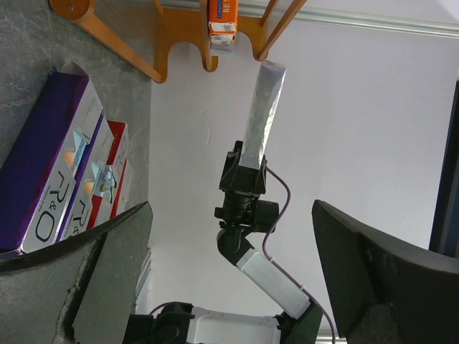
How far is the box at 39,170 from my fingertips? approximately 19 cm
